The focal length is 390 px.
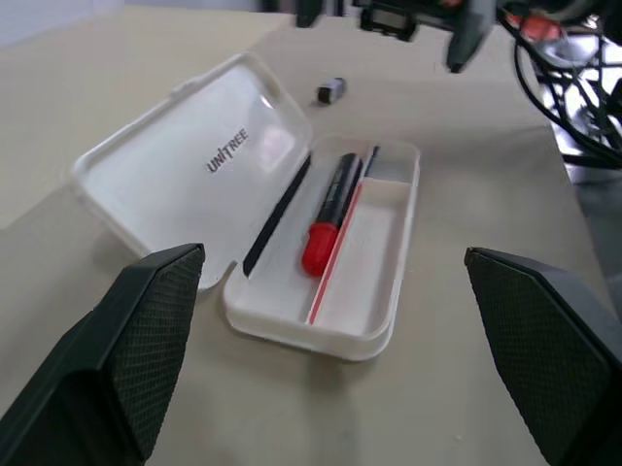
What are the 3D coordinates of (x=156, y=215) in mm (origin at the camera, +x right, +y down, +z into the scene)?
(-72, -9, 181)

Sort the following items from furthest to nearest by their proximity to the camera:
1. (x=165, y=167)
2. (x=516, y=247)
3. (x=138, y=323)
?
(x=516, y=247)
(x=165, y=167)
(x=138, y=323)

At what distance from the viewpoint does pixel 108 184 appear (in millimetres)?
169

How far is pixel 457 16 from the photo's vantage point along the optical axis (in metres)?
0.23

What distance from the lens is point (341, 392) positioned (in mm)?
173

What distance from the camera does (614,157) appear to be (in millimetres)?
322

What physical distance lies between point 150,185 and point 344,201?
12.9 cm

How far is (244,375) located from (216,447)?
0.107 ft

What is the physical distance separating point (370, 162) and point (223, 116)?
0.429ft

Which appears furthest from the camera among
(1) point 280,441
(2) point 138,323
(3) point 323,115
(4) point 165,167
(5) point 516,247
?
(3) point 323,115

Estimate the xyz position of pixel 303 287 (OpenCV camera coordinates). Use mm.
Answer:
(-3, 29, 214)

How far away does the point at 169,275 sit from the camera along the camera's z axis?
0.08m

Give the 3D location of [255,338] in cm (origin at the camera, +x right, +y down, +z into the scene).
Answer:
(-2.8, 5.3, 19.5)

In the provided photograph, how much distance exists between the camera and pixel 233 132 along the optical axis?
0.24 metres

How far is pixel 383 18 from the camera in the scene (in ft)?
0.93

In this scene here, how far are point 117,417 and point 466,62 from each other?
24.8 centimetres

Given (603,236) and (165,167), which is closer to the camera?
(165,167)

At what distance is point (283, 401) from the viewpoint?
0.17 metres

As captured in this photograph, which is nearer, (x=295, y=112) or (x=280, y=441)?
(x=280, y=441)

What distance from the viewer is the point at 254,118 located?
260 millimetres

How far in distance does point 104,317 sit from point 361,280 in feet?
0.56

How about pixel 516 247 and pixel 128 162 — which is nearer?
pixel 128 162

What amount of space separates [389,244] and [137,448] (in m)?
0.20
